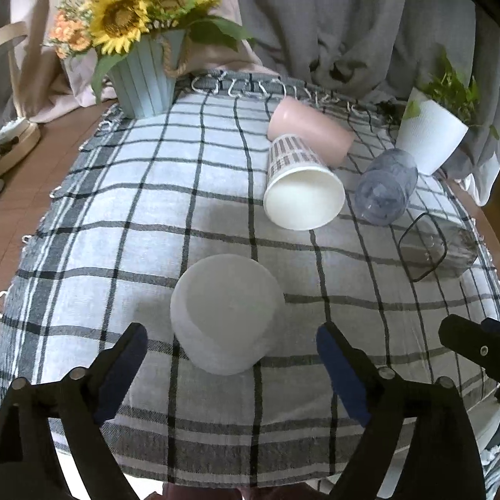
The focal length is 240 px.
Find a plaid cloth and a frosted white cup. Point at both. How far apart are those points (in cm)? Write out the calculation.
Plaid cloth: at (119, 215), depth: about 21.3 cm
Frosted white cup: at (225, 314), depth: about 11.1 cm
Gap in the image plane: about 13.0 cm
Depth gap = 21.3 - 11.1 = 10.2 cm
Distance = sqrt(gap in the image plane^2 + depth gap^2) = sqrt(13.0^2 + 10.2^2) = 16.5 cm
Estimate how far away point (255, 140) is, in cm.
30.3
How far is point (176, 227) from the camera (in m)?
0.21
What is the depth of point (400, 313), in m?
0.18
